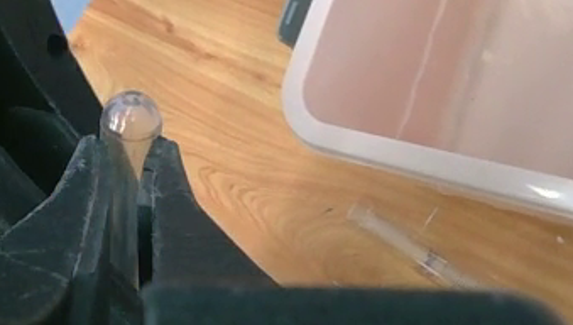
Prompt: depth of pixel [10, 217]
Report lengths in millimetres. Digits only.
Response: 145

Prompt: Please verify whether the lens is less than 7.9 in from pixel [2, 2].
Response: yes

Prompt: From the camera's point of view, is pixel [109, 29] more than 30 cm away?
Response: yes

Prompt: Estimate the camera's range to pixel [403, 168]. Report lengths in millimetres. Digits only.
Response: 317

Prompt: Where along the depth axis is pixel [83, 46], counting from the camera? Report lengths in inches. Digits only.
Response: 25.5

